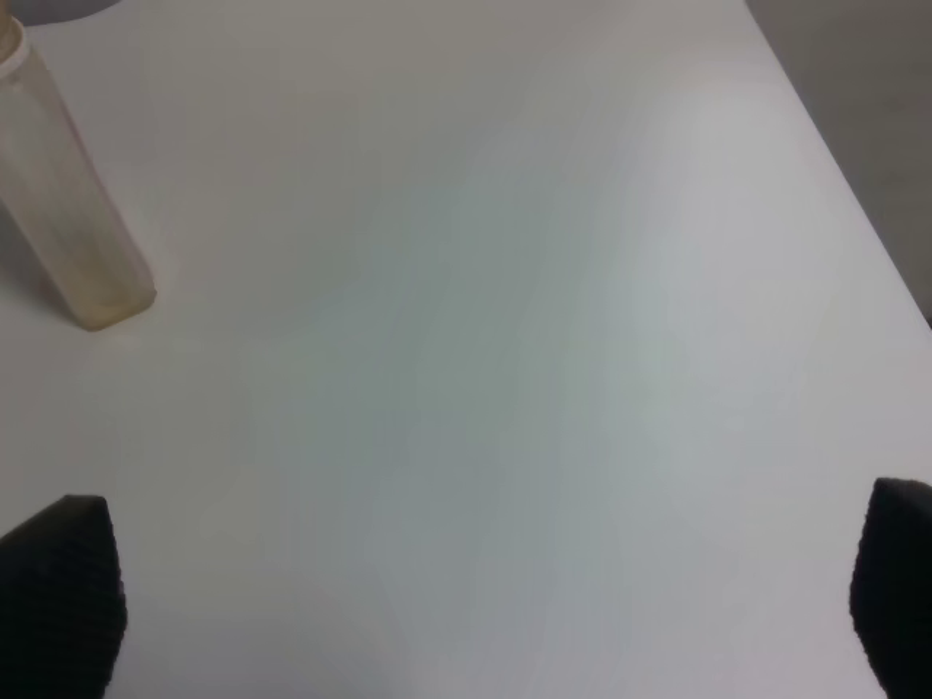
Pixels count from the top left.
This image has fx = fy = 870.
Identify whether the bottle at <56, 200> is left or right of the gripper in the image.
left
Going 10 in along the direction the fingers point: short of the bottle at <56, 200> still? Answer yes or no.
yes
